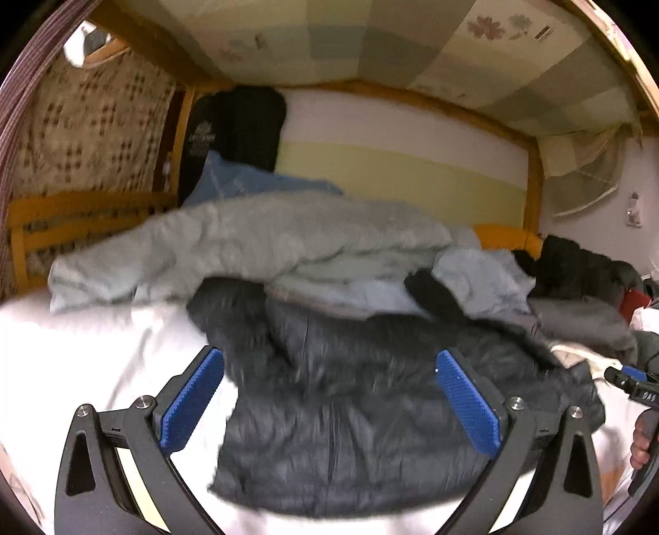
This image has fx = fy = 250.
the dark grey quilted puffer jacket at (363, 411) depth (from camera): 231 millimeters
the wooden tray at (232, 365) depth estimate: Not visible
distance between the point at (489, 133) and the point at (384, 84): 668 millimeters
depth reading for the light grey garment at (247, 243): 709 millimeters
